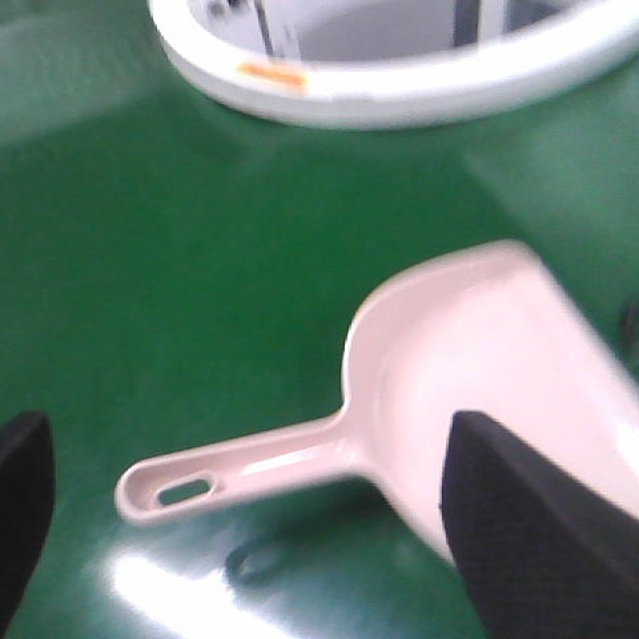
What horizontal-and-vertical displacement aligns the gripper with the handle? 0.015 m left and 0.135 m down.
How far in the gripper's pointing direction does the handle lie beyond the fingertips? 0.171 m.
